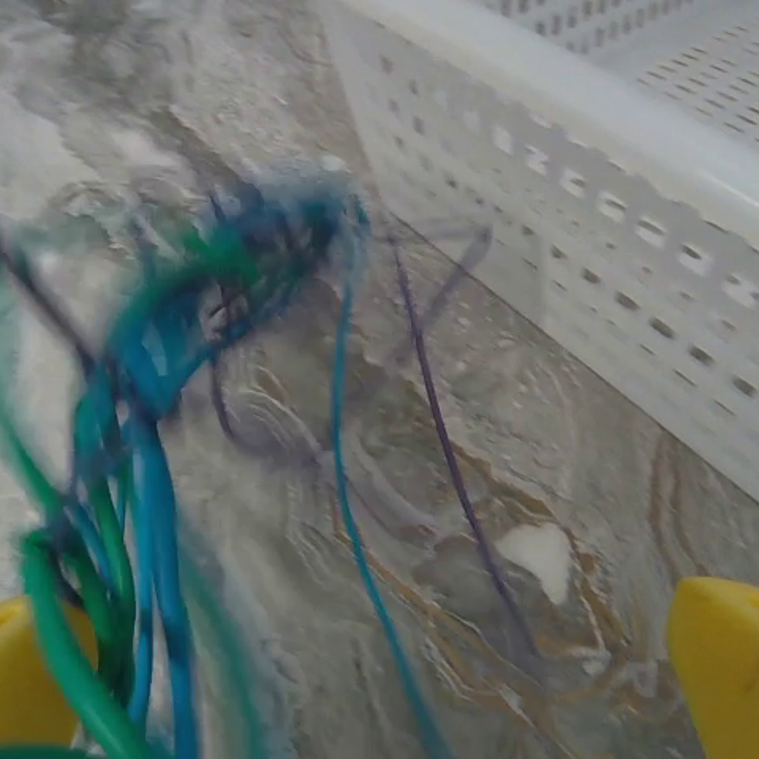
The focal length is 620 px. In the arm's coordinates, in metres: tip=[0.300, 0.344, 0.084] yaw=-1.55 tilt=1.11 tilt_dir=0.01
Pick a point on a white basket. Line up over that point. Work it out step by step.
White basket: at (674, 174)
Spot straight below the gripper: (376, 700)
Gap right in the picture ≈ 0.045 m
Gap up in the picture ≈ 0.052 m
Picture right, in the arm's axes = (cos(yaw), sin(yaw)) = (cos(-1.55), sin(-1.55)) = (0.021, -1.000)
Picture up, in the arm's axes = (-sin(yaw), cos(yaw)) = (1.000, 0.021)
Move = gap right · picture right + gap up · picture up = 0.045 · (0.021, -1.000) + 0.052 · (1.000, 0.021) = (0.053, -0.044) m
Target = tip + move = (0.300, 0.344) + (0.053, -0.044) = (0.353, 0.300) m
Length of the move = √(0.053² + (-0.044)²) = 0.069 m
Lined up before moving (within 0.02 m)? 0.069 ≥ 0.02, so no
